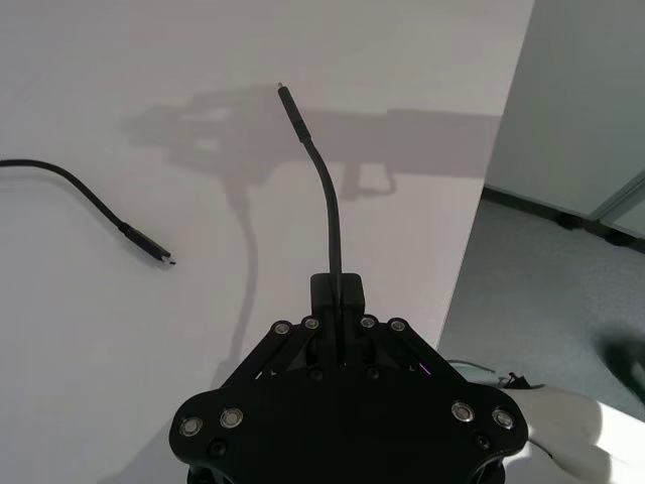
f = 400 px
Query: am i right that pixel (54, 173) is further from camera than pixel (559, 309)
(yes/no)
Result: no
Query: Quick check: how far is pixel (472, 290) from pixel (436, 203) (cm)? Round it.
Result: about 102 centimeters
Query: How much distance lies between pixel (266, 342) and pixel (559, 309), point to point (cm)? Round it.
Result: about 130 centimeters
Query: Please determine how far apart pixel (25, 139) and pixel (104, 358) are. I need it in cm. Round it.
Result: about 19 centimeters
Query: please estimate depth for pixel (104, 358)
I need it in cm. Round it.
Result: about 21 centimeters
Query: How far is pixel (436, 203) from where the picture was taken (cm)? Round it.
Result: about 28 centimeters
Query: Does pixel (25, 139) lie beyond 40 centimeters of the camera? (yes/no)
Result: no
